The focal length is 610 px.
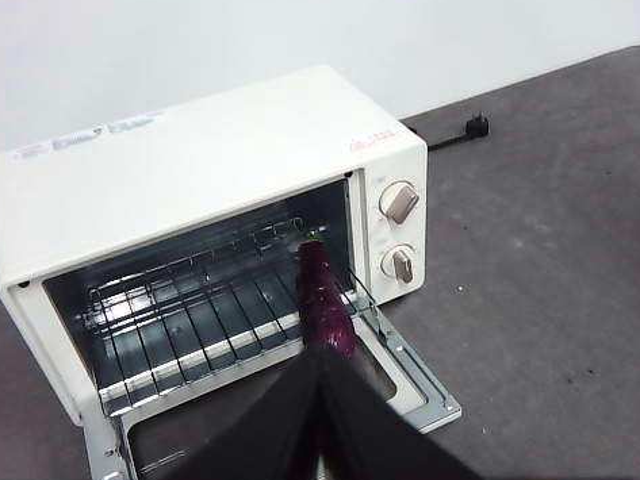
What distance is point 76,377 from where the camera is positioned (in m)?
0.52

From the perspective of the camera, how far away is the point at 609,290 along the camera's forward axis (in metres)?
0.66

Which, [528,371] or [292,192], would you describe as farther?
[528,371]

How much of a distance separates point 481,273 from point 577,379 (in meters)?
0.16

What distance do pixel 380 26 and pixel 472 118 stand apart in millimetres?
195

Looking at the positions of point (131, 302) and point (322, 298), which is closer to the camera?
point (322, 298)

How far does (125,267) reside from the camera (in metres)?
0.67

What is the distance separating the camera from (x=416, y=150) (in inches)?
20.98

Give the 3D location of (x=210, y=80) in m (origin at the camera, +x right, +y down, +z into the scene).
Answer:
(-0.149, -0.217, 0.835)

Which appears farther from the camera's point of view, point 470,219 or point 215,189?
point 470,219

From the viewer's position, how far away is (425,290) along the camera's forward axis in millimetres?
684

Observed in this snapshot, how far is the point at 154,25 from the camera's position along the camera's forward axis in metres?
0.76

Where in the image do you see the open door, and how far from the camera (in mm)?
[222,414], 589 mm

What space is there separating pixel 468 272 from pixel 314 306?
0.783ft

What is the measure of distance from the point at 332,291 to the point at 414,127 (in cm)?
49.1

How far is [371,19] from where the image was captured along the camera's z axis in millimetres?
879

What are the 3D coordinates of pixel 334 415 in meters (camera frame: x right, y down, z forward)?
(0.002, 0.028, 0.099)

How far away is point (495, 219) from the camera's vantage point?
30.18 inches
